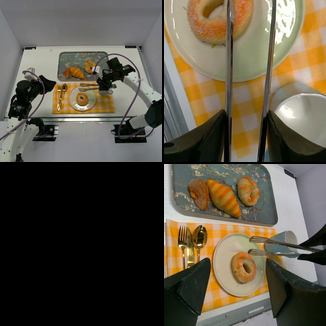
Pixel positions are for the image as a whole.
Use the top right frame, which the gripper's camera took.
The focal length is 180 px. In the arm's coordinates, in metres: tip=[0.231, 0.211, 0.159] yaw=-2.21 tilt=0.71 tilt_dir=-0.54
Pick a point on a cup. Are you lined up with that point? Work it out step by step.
Cup: at (309, 118)
Going straight down, the gripper lands at: (257, 88)
Gap right in the image: about 0.085 m
Gap up in the image: about -0.045 m
Image right, in the arm's axes = (cos(yaw), sin(yaw)) = (cos(-2.21), sin(-2.21)) = (-0.597, -0.803)
Image up, in the arm's axes = (-sin(yaw), cos(yaw)) = (0.803, -0.597)
Move = gap right * image right + gap up * image up = 0.085 * (-0.597, -0.803) + (-0.045) * (0.803, -0.597) = (-0.087, -0.041) m
Target = tip + move = (0.231, 0.211) + (-0.087, -0.041) = (0.144, 0.170) m
Length of the move = sqrt((-0.087)^2 + (-0.041)^2) = 0.096 m
Lined up (within 0.02 m)? 0.096 >= 0.02, so no
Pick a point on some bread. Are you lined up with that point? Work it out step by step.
Bread: at (202, 27)
Going straight down, the gripper lands at: (257, 88)
Gap right in the image: about -0.073 m
Gap up in the image: about 0.089 m
Image right, in the arm's axes = (cos(yaw), sin(yaw)) = (cos(-2.21), sin(-2.21)) = (-0.597, -0.803)
Image up, in the arm's axes = (-sin(yaw), cos(yaw)) = (0.803, -0.597)
Move = gap right * image right + gap up * image up = -0.073 * (-0.597, -0.803) + 0.089 * (0.803, -0.597) = (0.115, 0.005) m
Target = tip + move = (0.231, 0.211) + (0.115, 0.005) = (0.346, 0.216) m
Length of the move = sqrt(0.115^2 + 0.005^2) = 0.115 m
Lined up (within 0.02 m)? 0.115 >= 0.02, so no
